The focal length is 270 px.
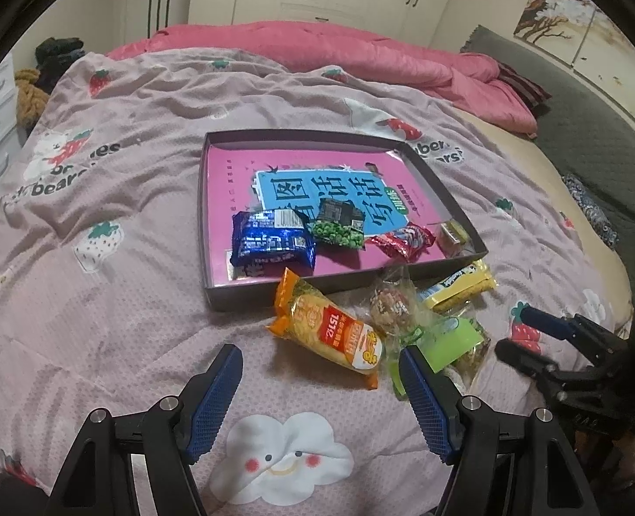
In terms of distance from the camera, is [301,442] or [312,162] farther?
[312,162]

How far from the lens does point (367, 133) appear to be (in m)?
0.424

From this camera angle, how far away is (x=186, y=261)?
21.3 cm

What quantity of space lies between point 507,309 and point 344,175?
0.870ft

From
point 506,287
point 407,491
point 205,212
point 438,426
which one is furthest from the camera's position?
point 506,287

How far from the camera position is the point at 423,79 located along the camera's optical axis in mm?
757

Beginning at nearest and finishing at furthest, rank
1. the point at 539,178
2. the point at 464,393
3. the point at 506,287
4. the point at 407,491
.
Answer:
the point at 407,491 → the point at 464,393 → the point at 506,287 → the point at 539,178

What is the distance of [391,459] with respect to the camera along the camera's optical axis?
155 millimetres

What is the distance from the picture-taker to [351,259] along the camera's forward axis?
255 millimetres

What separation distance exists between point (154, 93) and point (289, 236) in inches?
16.97

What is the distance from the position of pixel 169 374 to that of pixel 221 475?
79 mm

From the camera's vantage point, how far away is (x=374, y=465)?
5.92 inches

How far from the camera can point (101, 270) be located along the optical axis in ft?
0.599

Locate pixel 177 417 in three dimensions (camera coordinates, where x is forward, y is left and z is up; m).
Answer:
(0.063, 0.043, -0.047)

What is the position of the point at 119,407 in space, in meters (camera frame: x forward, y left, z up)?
(0.132, 0.144, -0.103)

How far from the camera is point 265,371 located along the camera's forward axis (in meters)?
0.178

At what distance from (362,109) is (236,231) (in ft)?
1.127

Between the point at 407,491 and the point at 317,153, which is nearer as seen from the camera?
the point at 407,491

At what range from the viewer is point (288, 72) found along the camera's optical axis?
0.557 metres

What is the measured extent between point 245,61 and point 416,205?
0.506 meters

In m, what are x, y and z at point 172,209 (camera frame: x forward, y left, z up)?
(0.245, 0.148, 0.052)

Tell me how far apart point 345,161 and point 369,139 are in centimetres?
6.1

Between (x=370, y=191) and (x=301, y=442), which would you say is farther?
(x=370, y=191)
